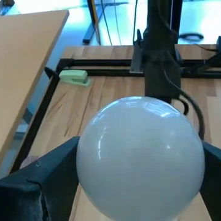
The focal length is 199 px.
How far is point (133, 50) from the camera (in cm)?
78.9
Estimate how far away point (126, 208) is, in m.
0.08
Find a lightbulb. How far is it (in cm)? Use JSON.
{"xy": [141, 156], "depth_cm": 7.7}
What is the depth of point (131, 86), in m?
0.72
